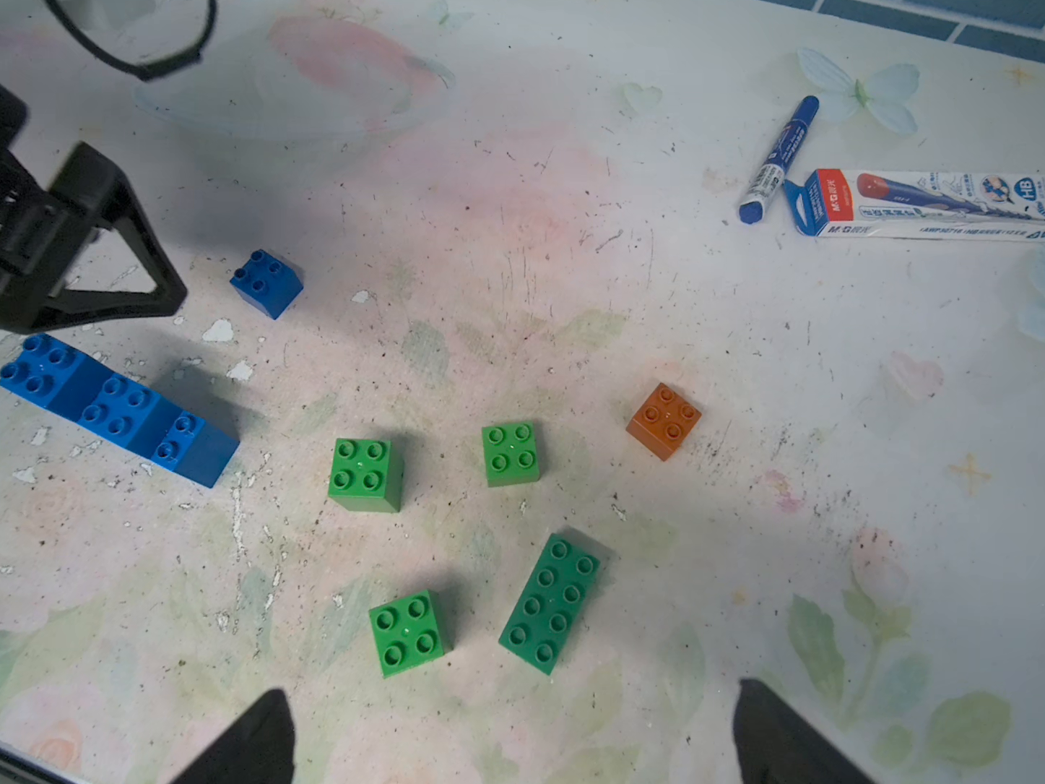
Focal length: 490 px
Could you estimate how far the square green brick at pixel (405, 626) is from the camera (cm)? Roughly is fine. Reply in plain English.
Depth: 25 centimetres.
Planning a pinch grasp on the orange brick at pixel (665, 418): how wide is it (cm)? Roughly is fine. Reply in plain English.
Looks like 3 centimetres.
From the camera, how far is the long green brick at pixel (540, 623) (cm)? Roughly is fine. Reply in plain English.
26 centimetres.
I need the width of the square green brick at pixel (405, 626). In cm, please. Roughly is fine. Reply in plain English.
roughly 3 centimetres
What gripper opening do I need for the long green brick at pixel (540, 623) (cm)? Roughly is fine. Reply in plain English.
Around 3 centimetres, I'd say.
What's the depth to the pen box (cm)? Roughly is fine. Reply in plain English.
I'd estimate 36 centimetres.
